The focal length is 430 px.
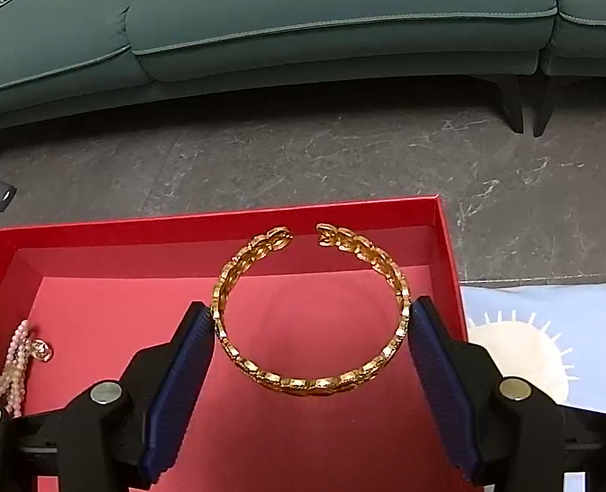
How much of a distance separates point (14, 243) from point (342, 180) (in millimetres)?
634

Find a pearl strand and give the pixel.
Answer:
(17, 371)

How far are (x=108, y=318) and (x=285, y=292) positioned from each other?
100 mm

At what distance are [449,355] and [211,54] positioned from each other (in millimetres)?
653

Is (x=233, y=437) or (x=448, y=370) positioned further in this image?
(x=233, y=437)

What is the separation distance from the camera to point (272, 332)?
199 mm

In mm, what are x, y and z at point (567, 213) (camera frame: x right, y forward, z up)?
(456, 643, 44)

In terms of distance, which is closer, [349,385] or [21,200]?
[349,385]

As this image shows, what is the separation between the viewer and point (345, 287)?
0.676 ft

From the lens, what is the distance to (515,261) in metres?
0.62

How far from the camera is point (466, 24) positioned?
0.53m

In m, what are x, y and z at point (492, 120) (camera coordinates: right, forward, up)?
(0.394, 0.804, 0.253)

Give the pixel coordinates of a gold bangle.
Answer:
(314, 308)

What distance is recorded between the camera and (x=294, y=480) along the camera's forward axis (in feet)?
0.52

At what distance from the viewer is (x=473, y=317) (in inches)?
7.22

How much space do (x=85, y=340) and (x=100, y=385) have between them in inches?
6.15

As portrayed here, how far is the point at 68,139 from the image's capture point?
1.06 meters

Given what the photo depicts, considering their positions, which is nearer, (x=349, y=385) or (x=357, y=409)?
(x=349, y=385)

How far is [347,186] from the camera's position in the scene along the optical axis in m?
0.78
